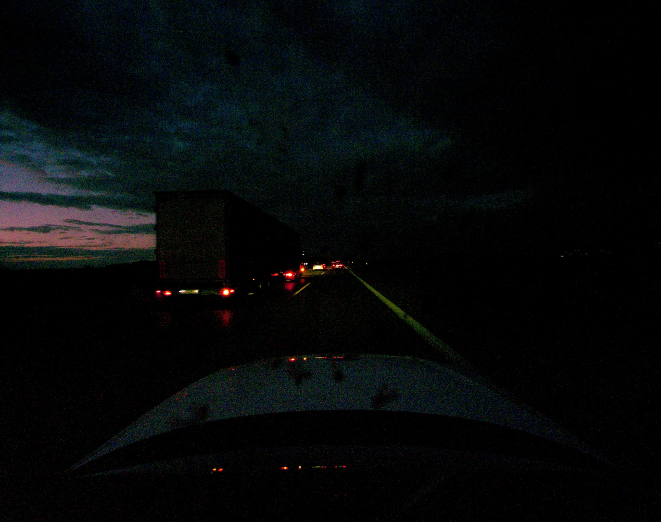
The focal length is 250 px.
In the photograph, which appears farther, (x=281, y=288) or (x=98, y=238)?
(x=281, y=288)

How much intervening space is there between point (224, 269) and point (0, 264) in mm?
8215

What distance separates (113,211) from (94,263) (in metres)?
1.43

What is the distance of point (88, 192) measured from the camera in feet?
21.2

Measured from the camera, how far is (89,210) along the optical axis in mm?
6536

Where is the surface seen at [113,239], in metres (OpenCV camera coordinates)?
(-6.16, -0.55, 6.88)

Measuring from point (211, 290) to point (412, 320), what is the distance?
5.72 metres

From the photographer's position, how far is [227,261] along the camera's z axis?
8.09 m

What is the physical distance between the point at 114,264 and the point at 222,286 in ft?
9.11

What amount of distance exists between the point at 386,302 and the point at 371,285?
6.06 metres

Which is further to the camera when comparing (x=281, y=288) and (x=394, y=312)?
(x=281, y=288)

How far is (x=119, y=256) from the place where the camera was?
22.5 ft

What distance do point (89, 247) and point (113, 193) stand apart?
5.03ft

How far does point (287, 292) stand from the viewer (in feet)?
40.9

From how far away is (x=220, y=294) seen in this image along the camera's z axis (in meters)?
7.99

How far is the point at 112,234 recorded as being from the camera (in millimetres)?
6772

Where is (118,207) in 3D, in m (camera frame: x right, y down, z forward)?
(-5.97, -1.42, 6.83)

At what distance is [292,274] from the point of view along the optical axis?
19.6 m

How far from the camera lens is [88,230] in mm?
6422

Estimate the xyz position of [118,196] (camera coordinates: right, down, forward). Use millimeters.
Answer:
(-5962, -1707, 6806)
